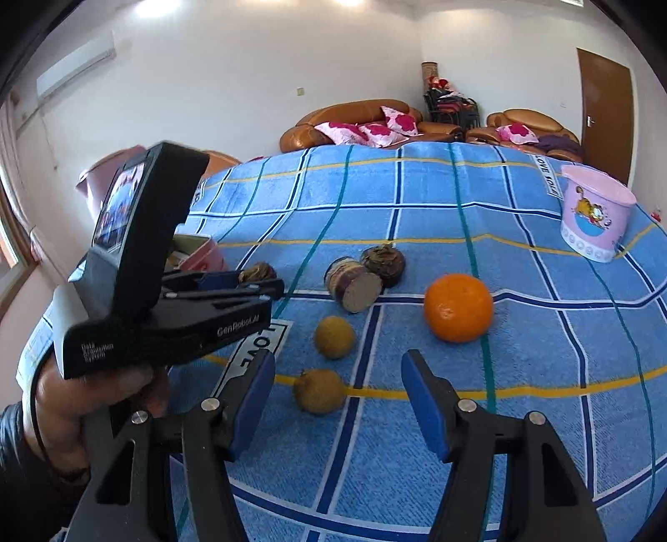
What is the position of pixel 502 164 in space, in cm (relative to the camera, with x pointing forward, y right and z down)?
(26.9, 22.9, -16.9)

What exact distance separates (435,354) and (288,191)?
1.044ft

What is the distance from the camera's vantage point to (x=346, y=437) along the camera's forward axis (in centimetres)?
12.1

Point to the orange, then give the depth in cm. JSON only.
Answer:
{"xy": [457, 307], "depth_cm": 13.8}

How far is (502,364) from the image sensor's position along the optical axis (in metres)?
0.126

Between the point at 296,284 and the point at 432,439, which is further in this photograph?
the point at 296,284

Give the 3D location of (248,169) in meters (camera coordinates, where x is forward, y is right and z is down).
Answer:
(0.405, -0.157, -0.210)

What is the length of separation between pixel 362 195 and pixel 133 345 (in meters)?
0.306

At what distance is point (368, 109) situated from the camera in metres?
2.400

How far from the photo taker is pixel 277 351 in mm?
174

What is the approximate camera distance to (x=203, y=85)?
1.504 metres

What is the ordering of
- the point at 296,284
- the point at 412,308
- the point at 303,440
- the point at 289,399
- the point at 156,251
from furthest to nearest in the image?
the point at 296,284 → the point at 412,308 → the point at 289,399 → the point at 303,440 → the point at 156,251

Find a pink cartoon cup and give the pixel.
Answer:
(594, 213)

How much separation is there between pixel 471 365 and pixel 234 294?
0.152 metres

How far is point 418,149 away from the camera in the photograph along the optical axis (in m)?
0.318

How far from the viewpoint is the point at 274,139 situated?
221.8 cm

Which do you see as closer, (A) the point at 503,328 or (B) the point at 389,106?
(A) the point at 503,328

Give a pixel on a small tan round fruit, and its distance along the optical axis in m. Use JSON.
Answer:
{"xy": [319, 391], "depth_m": 0.126}

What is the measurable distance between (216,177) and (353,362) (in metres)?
0.446

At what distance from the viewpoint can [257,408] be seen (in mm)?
86
